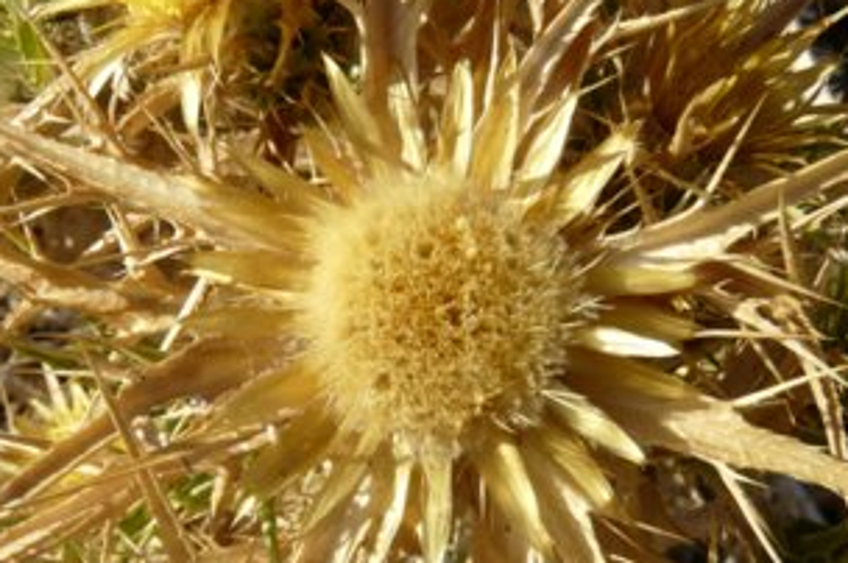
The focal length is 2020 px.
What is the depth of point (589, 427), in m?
0.147
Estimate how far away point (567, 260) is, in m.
0.148
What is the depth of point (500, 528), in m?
0.150
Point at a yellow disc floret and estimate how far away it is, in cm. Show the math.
Location: (436, 310)
Opposite edges: (311, 360), (570, 257)
Apparent size = √((570 − 311)² + (360 − 257)²) = 279 px
Actual size ≈ 2.0 cm
Depth = focal length × actual size ÷ apparent size = 2020 × 2.0 ÷ 279 = 14.5 cm
